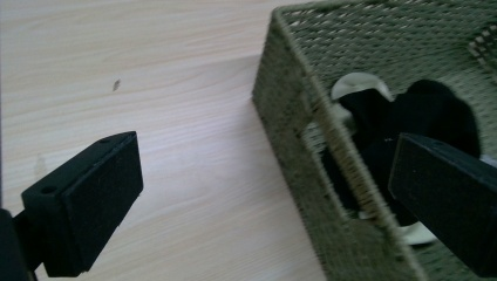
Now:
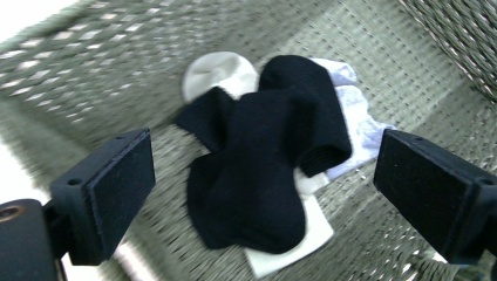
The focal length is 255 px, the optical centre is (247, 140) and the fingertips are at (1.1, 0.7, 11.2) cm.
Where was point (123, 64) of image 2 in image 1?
[315, 54]
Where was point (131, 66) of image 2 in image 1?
[316, 58]
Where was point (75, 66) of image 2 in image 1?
[303, 38]
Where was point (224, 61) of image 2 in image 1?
[368, 80]
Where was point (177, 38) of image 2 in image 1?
[347, 51]
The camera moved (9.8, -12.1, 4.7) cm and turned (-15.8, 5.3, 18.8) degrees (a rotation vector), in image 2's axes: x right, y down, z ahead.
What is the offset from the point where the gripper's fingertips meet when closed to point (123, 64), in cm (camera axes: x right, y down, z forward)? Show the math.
In image 1: (315, 54)
Lens distortion: small
Corrected for the turn = (315, 54) rotated by (15.8, -5.3, -18.8) degrees = (251, -48)
Disparity in x = 251 - 123 = 128 px
Pixels from centre = 251 - 247 = 4 px
Depth = (focal length · move right - pixels from centre · move ahead) / disparity = (255 · 9.8 - 4 · 4.7) / 128 = (2499 - 18.8) / 128 = 2480.2 / 128 = 19.4 cm
Right of the camera = (x - centre x) · depth / focal length = (123 - 247) · 19.4 / 255 = -9.4 cm
Down from the camera = (y - centre y) · depth / focal length = (64 - 140) · 19.4 / 255 = -5.8 cm
Offset = (right, down, depth) - fingertips = (-9.4, -5.8, 19.4) - (1.1, 0.7, 11.2) = (-10.5, -6.5, 8.2) cm
If I closed now, would that point be between the fingertips? no
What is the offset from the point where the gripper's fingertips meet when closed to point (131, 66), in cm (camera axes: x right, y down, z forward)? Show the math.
In image 1: (316, 58)
Lens distortion: small
Corrected for the turn = (316, 58) rotated by (15.8, -5.3, -18.8) degrees = (254, -44)
Disparity in x = 254 - 131 = 123 px
Pixels from centre = 254 - 247 = 7 px
Depth = (focal length · move right - pixels from centre · move ahead) / disparity = (255 · 9.8 - 7 · 4.7) / 123 = (2499 - 32.9) / 123 = 2466.1 / 123 = 20.0 cm
Right of the camera = (x - centre x) · depth / focal length = (131 - 247) · 20.0 / 255 = -9.1 cm
Down from the camera = (y - centre y) · depth / focal length = (66 - 140) · 20.0 / 255 = -5.8 cm
Offset = (right, down, depth) - fingertips = (-9.1, -5.8, 20.0) - (1.1, 0.7, 11.2) = (-10.2, -6.5, 8.8) cm
If I closed now, would that point be between the fingertips? no
